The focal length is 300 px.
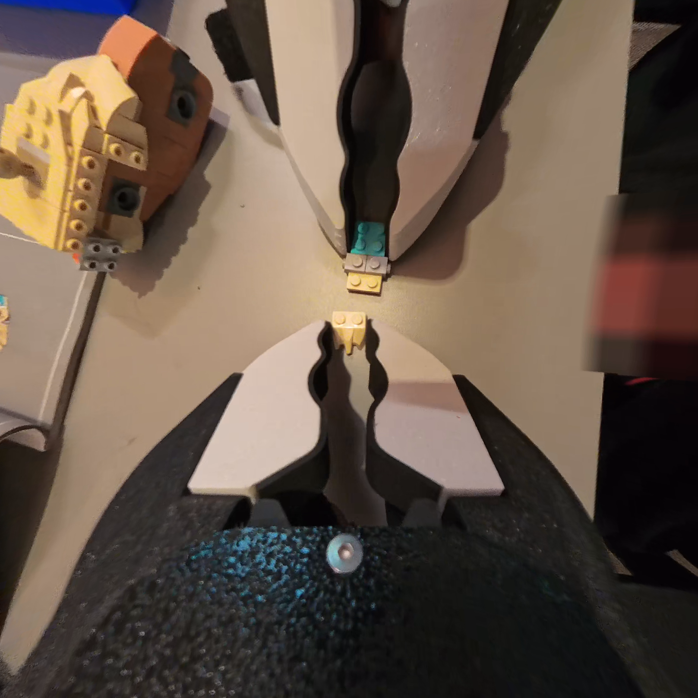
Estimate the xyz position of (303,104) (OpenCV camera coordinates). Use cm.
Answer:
(-1.5, -8.2, 10.1)

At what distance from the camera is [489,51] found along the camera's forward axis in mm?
84

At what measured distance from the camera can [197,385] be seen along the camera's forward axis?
0.15m

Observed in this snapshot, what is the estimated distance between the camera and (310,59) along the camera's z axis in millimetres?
93

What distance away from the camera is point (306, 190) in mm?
123

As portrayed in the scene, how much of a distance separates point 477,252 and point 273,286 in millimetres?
102

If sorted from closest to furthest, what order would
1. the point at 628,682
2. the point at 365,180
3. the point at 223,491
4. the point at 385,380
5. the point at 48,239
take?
1. the point at 628,682
2. the point at 223,491
3. the point at 385,380
4. the point at 48,239
5. the point at 365,180

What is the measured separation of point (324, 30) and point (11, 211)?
0.444 ft

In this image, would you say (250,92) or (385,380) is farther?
(250,92)

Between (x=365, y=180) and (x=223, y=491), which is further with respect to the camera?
(x=365, y=180)

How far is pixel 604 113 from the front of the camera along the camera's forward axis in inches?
5.53

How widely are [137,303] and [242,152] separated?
9.7 cm

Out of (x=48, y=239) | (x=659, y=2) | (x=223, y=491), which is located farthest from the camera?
(x=659, y=2)

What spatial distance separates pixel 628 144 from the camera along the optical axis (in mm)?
202

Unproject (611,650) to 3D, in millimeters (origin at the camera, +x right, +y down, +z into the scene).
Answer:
(36, 41, 40)

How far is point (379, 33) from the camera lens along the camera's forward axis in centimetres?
11.6

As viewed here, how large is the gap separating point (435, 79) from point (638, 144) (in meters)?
0.20

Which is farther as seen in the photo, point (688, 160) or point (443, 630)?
point (688, 160)

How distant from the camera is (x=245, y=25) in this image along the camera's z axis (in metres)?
0.09

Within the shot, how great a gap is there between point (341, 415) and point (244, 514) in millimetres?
86

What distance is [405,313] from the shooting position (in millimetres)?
146

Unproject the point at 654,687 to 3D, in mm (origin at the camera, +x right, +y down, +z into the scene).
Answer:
(41, 45, 40)

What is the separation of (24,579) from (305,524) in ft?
0.50
